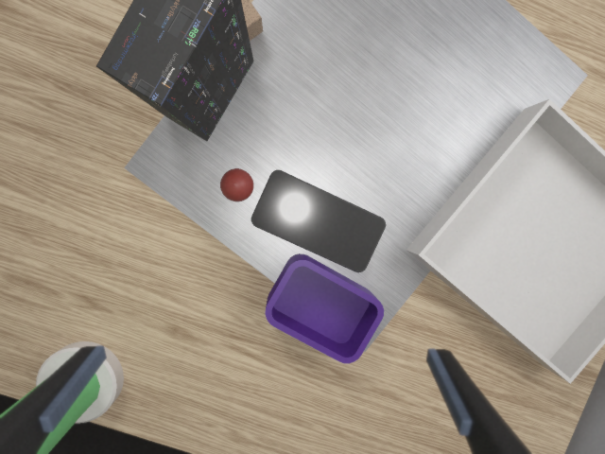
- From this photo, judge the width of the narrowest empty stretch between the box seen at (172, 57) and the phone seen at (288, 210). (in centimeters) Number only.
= 8.2
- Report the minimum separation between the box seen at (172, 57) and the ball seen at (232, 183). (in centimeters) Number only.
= 4.4
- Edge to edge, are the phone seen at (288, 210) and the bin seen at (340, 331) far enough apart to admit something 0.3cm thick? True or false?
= true
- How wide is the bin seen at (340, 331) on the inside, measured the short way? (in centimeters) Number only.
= 6.8
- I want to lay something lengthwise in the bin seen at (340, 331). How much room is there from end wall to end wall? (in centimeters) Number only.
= 10.5
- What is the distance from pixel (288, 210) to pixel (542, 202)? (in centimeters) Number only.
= 31.1
